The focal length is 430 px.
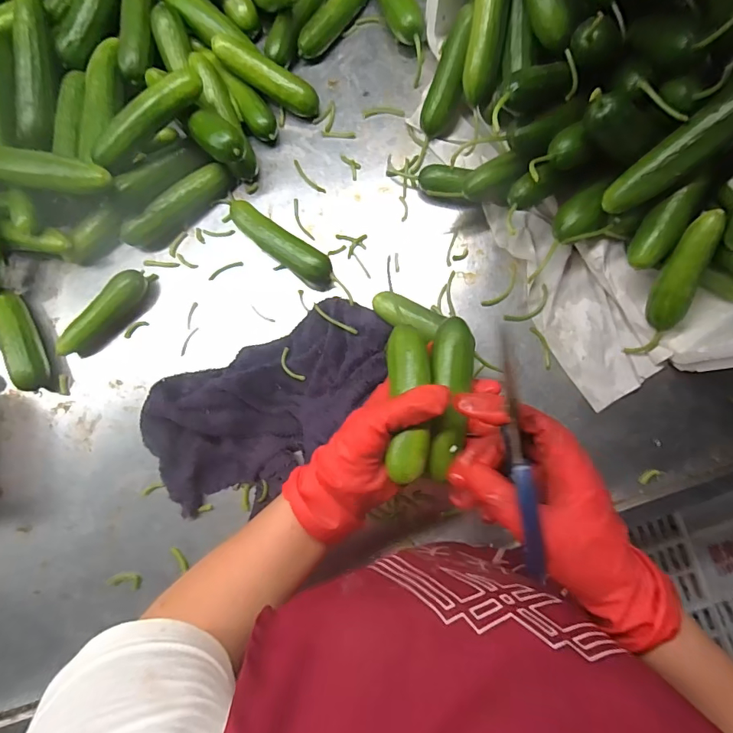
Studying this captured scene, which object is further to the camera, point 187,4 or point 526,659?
point 187,4

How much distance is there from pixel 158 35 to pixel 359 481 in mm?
482

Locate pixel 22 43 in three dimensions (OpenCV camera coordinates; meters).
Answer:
(-0.327, -0.307, 0.413)

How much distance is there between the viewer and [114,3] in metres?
0.44

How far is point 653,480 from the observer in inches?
16.36

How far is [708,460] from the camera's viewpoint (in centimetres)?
41.4

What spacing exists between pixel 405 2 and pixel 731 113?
33.3 cm

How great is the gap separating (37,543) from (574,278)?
0.61 meters

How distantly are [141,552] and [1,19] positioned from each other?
54.3cm

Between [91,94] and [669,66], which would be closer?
[669,66]

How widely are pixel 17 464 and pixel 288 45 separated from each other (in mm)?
533

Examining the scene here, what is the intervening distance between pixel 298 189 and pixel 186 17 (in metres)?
0.20

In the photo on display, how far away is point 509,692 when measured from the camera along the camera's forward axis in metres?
0.19

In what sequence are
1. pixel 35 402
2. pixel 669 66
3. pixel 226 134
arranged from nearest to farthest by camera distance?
1. pixel 669 66
2. pixel 226 134
3. pixel 35 402

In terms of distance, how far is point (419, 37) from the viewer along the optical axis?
458 millimetres

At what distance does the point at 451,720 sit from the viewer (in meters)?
0.18

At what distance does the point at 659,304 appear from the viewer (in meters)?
0.38

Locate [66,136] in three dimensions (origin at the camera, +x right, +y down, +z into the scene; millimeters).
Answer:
(-294, -226, 426)

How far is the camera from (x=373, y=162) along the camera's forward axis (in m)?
0.47

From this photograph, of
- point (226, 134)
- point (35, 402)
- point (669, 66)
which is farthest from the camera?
point (35, 402)

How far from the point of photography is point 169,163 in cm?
43.9

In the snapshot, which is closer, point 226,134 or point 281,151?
point 226,134

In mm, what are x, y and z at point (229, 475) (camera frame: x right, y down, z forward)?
(-137, 109, 434)
